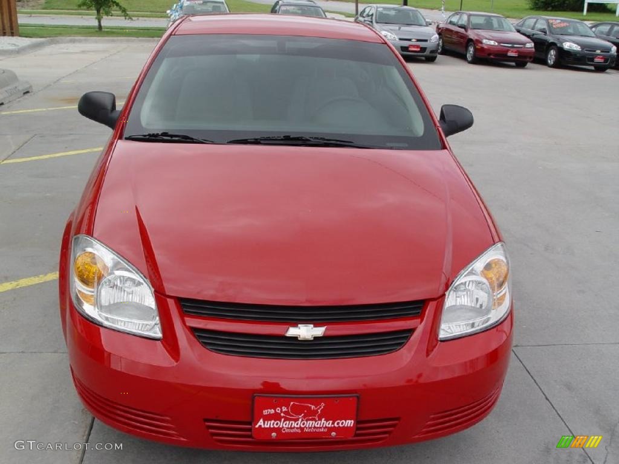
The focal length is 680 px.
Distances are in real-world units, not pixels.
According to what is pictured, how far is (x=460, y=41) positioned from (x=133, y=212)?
19180 mm

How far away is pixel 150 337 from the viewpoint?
232cm

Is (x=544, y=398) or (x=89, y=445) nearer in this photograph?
(x=89, y=445)

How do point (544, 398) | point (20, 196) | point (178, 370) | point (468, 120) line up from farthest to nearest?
point (20, 196) → point (468, 120) → point (544, 398) → point (178, 370)

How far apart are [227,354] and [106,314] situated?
474mm

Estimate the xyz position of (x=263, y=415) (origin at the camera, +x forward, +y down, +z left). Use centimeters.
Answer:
(227, 61, 15)

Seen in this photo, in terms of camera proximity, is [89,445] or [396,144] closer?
[89,445]

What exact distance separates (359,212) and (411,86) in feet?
4.69

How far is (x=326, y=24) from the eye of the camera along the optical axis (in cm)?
435

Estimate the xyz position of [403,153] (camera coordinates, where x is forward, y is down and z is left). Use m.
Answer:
(3.34, -0.38, -0.46)

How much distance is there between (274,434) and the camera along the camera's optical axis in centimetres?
230

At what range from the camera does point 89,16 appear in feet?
104

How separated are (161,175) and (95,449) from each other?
1159 mm

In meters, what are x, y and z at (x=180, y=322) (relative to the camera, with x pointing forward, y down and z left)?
(2.31, 0.31, 0.44)

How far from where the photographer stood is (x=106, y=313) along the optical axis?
2.41 metres

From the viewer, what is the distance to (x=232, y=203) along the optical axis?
2.75 m

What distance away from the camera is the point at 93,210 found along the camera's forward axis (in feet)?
8.95

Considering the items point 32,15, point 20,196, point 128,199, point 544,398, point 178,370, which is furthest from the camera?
point 32,15

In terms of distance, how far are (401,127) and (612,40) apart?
20232 mm

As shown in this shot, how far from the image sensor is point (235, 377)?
87.9 inches

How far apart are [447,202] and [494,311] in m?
0.56

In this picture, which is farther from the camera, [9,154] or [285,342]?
[9,154]

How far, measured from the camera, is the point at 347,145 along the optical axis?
3359mm
